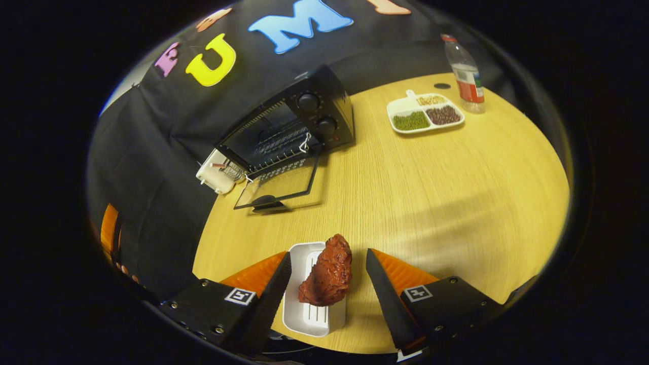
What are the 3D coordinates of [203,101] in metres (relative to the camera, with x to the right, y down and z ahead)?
(-0.622, -0.487, 0.542)

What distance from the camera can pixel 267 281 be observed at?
3.39 inches

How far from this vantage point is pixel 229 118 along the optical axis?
646 mm

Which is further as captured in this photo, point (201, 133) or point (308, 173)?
point (201, 133)

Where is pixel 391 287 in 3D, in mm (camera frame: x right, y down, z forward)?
(40, 71, 76)

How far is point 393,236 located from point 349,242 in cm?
6.1

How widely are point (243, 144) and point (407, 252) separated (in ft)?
1.56

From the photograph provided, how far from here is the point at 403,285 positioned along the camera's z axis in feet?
0.24

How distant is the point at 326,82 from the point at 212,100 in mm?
675

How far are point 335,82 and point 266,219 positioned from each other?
1.331 feet

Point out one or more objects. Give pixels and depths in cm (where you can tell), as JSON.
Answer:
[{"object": "small white tray", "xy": [314, 317]}, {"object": "plastic bottle", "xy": [464, 71]}, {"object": "oven", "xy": [304, 119], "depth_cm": 27.4}]

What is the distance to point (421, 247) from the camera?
0.490 feet

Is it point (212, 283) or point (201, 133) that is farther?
point (201, 133)

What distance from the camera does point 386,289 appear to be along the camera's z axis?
80 mm

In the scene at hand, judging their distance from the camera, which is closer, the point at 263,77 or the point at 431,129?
the point at 431,129

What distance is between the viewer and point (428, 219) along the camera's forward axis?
16.4cm

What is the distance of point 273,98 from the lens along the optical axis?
238 mm

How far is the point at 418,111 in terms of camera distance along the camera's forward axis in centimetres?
26.6
